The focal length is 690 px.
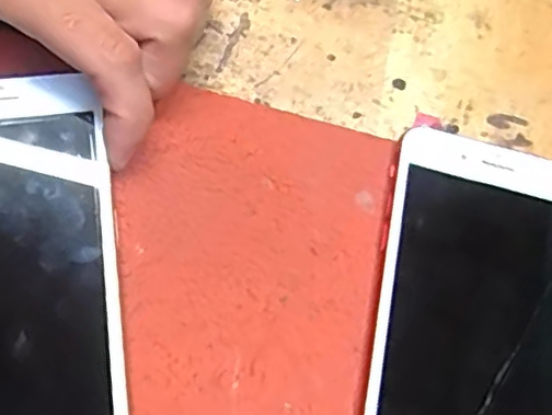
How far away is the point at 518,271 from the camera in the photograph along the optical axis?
10.69 inches

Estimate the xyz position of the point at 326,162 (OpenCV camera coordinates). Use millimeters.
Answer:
(19, -19, 274)

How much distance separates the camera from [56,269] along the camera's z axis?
23.7 centimetres

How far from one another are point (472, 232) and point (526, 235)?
0.021 meters

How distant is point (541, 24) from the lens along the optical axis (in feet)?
1.023

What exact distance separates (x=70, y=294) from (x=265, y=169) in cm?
8.7

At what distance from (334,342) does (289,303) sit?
20 mm

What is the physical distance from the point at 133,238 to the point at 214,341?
47 millimetres

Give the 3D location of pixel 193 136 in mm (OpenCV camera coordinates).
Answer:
(-33, -29, 269)

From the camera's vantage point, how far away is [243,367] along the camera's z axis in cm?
24.9

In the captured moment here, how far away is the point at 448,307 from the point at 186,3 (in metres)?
0.145

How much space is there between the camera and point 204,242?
0.258 metres

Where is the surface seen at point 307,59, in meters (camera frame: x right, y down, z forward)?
(0.013, -0.064, 0.292)

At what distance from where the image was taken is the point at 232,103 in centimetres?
27.8

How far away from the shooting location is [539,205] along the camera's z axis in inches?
11.00

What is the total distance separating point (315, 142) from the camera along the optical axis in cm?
27.7

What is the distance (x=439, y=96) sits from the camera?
29.8 cm
